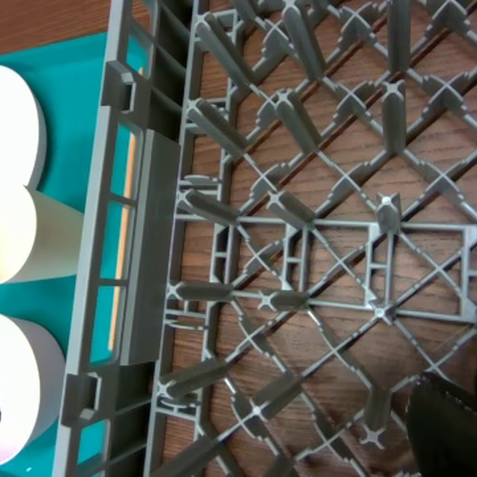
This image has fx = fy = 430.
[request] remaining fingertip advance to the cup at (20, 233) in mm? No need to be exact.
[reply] 199mm
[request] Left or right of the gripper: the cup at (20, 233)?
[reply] left
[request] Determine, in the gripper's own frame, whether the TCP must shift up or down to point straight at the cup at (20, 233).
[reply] down
